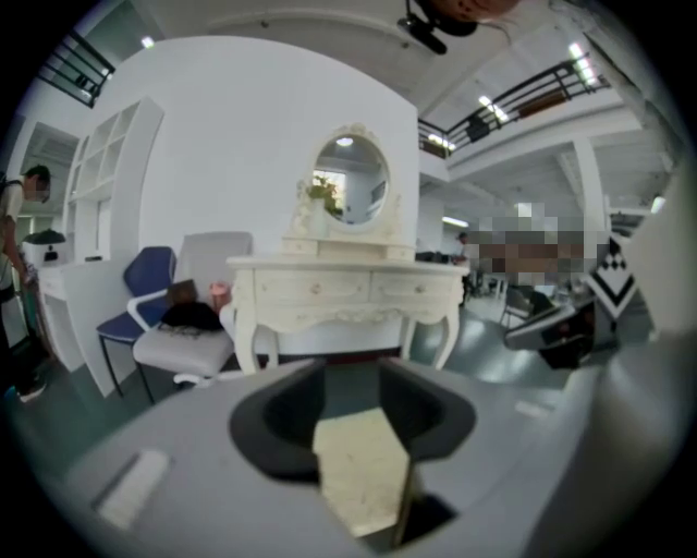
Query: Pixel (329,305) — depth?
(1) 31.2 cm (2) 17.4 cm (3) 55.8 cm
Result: (3) 55.8 cm
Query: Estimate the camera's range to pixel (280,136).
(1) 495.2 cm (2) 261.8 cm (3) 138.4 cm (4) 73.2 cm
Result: (4) 73.2 cm
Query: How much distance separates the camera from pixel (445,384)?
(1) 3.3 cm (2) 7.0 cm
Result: (2) 7.0 cm
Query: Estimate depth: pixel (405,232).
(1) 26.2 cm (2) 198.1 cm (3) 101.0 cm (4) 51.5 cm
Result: (3) 101.0 cm
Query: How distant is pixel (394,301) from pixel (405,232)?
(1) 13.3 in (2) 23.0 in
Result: (2) 23.0 in
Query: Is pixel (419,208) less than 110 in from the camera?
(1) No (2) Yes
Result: (1) No
